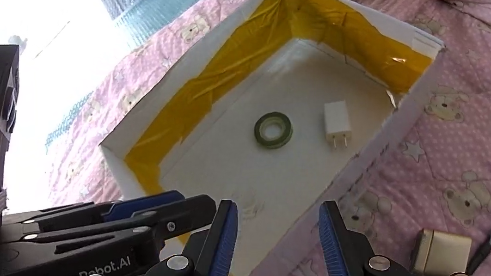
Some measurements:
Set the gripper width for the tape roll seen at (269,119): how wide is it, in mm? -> 48 mm.
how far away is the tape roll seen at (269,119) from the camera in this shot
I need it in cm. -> 37.0 cm.
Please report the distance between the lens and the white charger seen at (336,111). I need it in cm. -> 33.4 cm.
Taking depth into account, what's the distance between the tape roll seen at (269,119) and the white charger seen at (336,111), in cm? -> 8.9 cm.
